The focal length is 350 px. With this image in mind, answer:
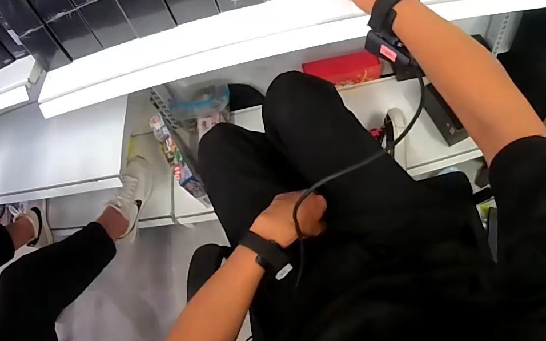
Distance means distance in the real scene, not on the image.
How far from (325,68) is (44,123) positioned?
930 millimetres

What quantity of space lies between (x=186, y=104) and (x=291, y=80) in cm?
65.1

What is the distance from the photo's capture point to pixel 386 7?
0.338m

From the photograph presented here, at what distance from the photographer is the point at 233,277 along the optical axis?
416 millimetres

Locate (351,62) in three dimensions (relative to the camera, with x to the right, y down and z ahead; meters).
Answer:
(0.266, -0.367, 1.138)

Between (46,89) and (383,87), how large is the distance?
3.264 ft

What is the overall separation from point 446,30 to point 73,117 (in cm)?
90.9

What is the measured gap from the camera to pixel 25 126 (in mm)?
867

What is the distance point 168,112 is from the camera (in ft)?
3.771

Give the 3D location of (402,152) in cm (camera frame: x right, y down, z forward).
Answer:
(36.0, -4.4, 93.0)

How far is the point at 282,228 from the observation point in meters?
0.453

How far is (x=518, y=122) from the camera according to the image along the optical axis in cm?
22.7

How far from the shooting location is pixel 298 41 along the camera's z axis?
47.7cm

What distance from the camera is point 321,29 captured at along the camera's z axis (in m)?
0.475

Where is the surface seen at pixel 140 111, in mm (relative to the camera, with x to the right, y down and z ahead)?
(-408, -167, 1007)

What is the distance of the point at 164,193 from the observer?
1114mm
